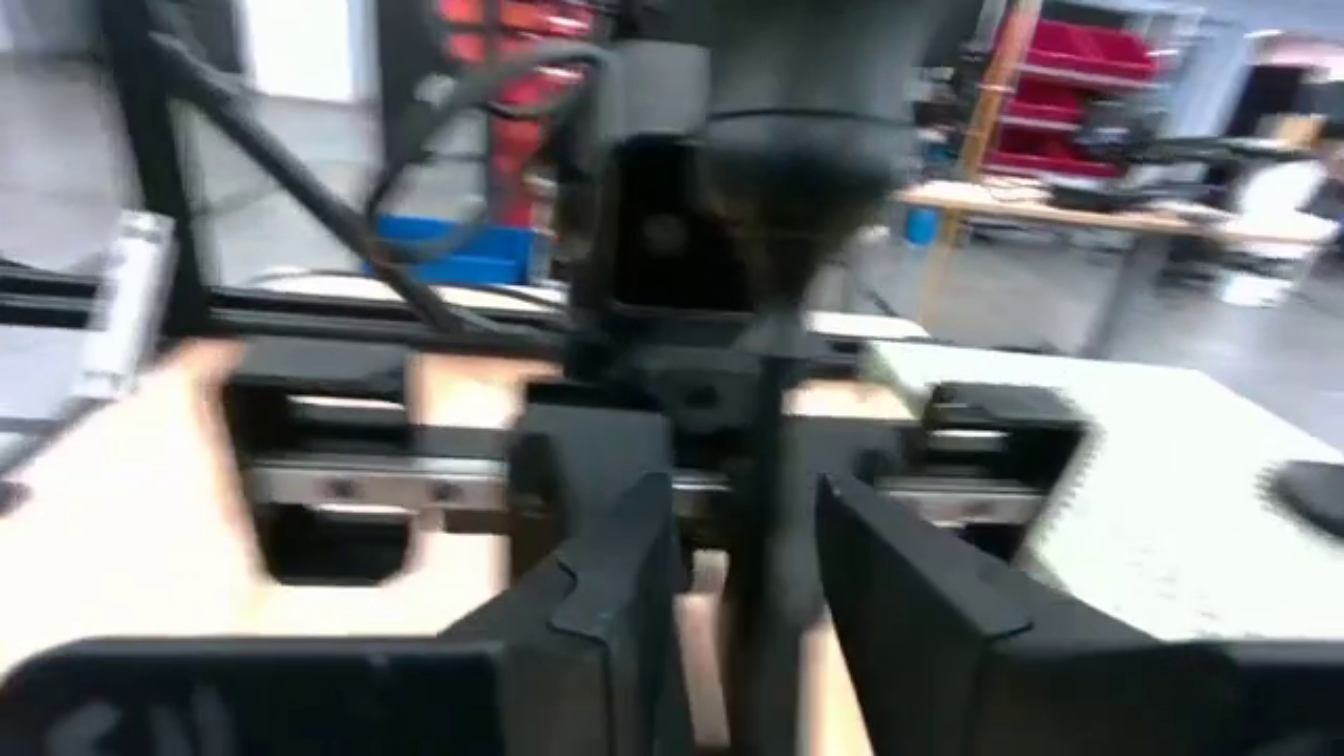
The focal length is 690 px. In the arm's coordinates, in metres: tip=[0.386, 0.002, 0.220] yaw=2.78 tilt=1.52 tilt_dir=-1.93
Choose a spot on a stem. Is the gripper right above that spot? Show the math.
Stem: at (775, 523)
Spot straight below the gripper: (737, 545)
Error right in the image ≈ 0.007 m
Error up in the image ≈ 0.002 m
Image right, in the arm's axes = (cos(yaw), sin(yaw)) = (cos(2.78), sin(2.78)) = (-0.935, 0.354)
Image up, in the arm's axes = (-sin(yaw), cos(yaw)) = (-0.354, -0.935)
Move = error right × image right + error up × image up = 0.007 × (-0.935, 0.354) + 0.002 × (-0.354, -0.935) = (-0.007, 0.001) m
Goal = tip + move = (0.386, 0.002) + (-0.007, 0.001) = (0.379, 0.003) m
Distance to move = √((-0.007)² + 0.001²) = 0.007 m
Lined up (within 0.02 m)? 0.007 < 0.02, so yes
